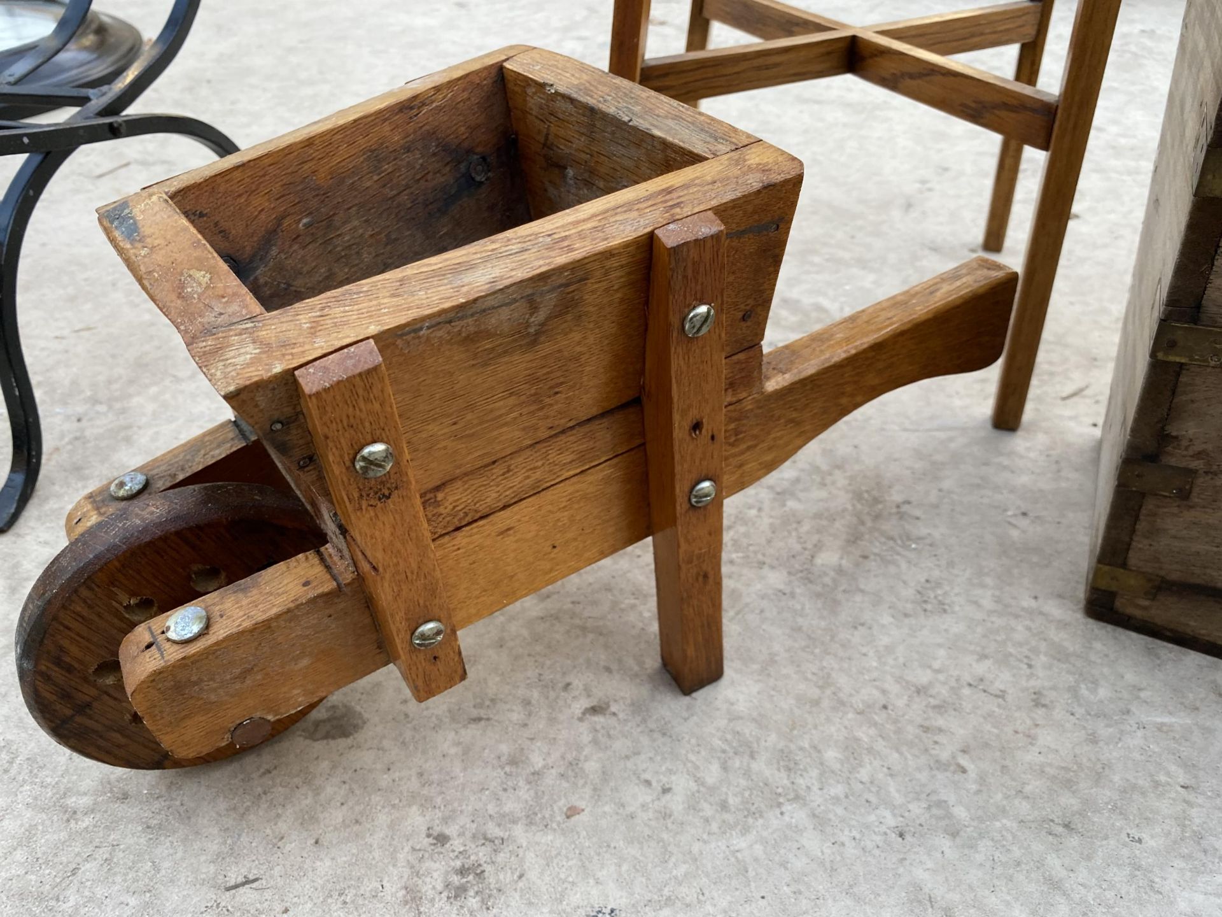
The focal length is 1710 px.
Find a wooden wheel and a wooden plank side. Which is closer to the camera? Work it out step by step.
Wooden wheel: pixel (137, 592), depth ≈ 68.7 cm
Wooden plank side: pixel (516, 319), depth ≈ 61.6 cm
Depths: 61.6 < 68.7
Answer: wooden plank side
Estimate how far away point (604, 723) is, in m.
0.79
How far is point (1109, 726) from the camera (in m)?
0.77
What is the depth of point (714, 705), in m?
0.79
